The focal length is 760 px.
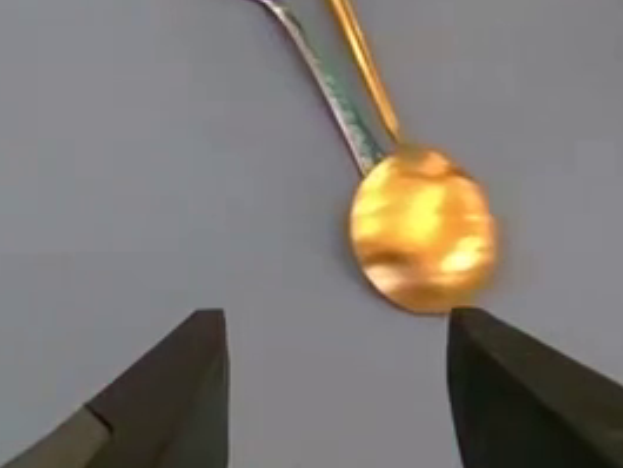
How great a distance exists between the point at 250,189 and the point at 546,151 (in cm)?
11.6

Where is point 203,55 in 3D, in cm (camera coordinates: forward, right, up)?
(29.0, -4.2, 6.8)

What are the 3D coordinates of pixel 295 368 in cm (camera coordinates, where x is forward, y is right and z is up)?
(22.8, -0.5, -4.0)

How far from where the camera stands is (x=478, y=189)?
0.263 metres

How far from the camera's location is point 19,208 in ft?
0.786

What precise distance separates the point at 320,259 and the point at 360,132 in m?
0.056

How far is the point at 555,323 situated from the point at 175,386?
198mm

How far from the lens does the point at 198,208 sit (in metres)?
0.252

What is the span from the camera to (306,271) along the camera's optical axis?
0.247 metres

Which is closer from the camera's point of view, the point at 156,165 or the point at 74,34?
the point at 156,165

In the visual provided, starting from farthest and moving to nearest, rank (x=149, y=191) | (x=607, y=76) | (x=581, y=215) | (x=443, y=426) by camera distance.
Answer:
(x=607, y=76) > (x=581, y=215) > (x=149, y=191) > (x=443, y=426)

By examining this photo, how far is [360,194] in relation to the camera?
25.2cm

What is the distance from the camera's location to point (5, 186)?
24.2 centimetres

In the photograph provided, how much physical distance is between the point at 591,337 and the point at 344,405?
8.7 cm

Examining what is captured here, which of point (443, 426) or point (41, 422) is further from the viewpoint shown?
point (443, 426)

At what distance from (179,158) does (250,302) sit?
59 millimetres

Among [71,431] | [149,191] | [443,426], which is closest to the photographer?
[71,431]

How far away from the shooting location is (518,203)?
0.913 ft

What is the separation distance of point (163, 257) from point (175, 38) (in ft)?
0.322

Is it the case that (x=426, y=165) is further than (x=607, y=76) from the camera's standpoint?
No

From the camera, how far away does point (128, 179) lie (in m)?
0.253

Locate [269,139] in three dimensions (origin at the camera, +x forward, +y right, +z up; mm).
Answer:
(274, -16, 34)

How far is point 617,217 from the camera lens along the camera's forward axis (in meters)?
0.283
